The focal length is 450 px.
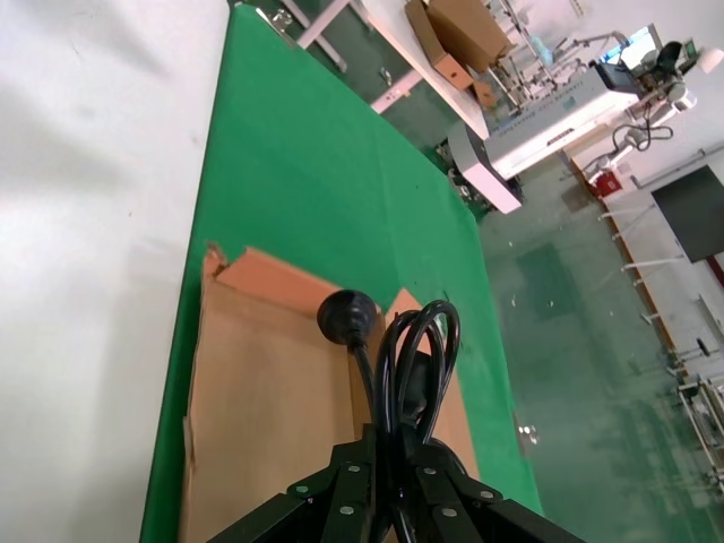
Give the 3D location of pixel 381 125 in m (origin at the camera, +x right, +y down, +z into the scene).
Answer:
(0.033, -0.281, 0.832)

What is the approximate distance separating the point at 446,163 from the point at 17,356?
2.985m

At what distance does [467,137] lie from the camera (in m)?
2.806

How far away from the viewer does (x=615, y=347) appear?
4.753 m

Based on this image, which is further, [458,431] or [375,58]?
[375,58]

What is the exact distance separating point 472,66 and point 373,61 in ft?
6.616

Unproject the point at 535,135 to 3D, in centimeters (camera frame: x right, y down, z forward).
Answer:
(103.6, -84.4, 267.0)

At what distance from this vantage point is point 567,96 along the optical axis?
103.63 inches

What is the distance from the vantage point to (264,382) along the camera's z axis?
14.97 inches

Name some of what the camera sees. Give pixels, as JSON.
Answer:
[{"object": "plug", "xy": [343, 316]}]

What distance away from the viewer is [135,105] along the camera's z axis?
41.0cm

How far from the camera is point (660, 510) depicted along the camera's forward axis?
146.31 inches

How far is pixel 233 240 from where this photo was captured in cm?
42.6

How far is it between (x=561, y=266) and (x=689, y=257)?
2659 mm

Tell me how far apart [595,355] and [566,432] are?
1.529m

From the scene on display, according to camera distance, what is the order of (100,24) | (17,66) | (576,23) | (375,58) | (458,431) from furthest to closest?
(576,23) > (375,58) > (458,431) > (100,24) > (17,66)

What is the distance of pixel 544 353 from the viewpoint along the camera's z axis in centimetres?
326.2

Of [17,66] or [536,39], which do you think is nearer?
[17,66]
